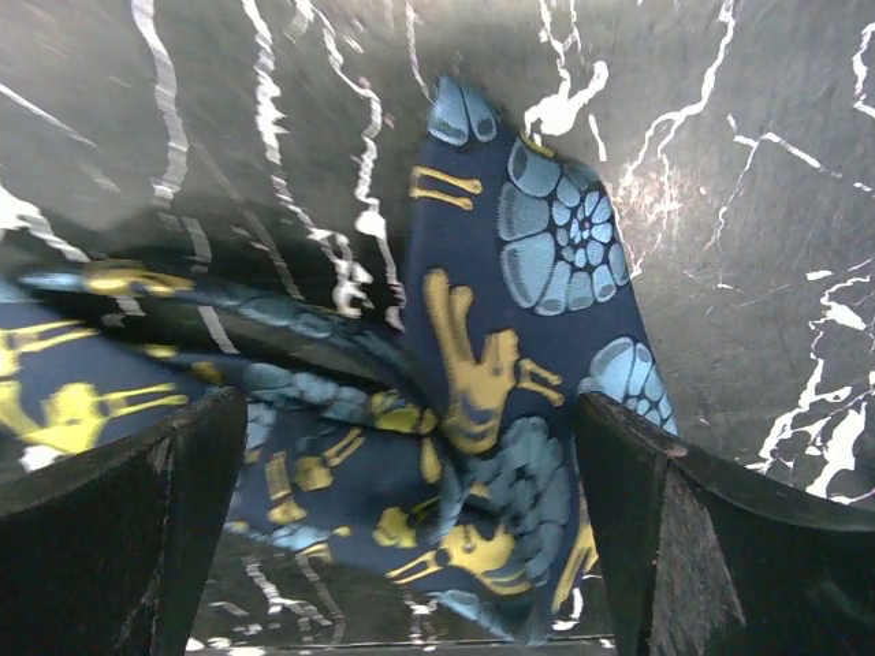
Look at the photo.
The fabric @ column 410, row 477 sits 48mm from the gripper's fingertips.
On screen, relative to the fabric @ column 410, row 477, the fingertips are higher.
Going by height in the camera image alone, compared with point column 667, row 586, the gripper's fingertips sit higher.
